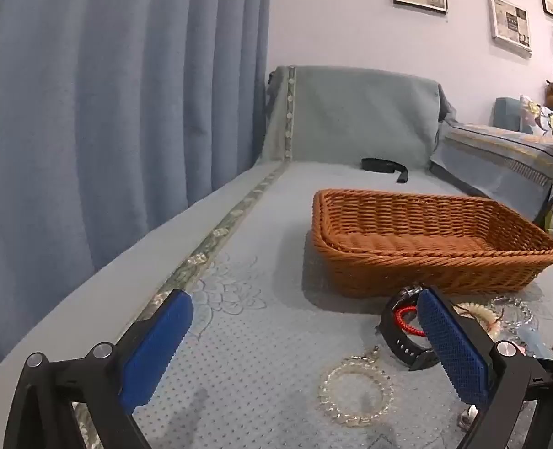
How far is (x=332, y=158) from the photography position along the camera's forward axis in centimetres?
115.5

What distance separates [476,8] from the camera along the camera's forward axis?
90.0cm

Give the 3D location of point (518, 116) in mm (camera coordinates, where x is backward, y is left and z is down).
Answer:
(-930, -1183, -529)

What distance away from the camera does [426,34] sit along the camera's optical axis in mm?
1048

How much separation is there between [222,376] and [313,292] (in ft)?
0.418

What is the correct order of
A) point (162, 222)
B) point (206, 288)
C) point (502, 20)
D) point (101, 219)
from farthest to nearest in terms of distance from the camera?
point (502, 20)
point (162, 222)
point (101, 219)
point (206, 288)

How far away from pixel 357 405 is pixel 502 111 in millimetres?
1601

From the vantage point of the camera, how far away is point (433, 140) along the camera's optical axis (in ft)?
3.468

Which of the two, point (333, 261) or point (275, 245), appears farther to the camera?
point (275, 245)

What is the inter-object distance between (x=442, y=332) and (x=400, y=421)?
10.2cm

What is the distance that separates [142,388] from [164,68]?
2.133ft

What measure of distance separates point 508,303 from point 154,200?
0.693 meters

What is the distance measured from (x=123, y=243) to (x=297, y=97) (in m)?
0.979

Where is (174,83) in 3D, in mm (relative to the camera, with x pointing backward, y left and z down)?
(-566, 246, -321)

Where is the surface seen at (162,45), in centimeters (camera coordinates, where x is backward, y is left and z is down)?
(-50.4, 27.0, -39.6)

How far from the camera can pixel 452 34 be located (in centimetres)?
101.0

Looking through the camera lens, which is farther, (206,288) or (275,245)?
(275,245)

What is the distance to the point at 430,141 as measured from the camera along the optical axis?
1.063 metres

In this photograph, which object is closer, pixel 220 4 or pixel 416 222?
pixel 416 222

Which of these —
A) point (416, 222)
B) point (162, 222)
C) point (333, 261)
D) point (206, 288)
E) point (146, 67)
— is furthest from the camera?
point (162, 222)

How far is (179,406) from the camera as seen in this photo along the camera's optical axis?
0.149 metres

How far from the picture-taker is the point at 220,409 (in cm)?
15.0

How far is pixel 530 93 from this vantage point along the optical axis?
992 millimetres
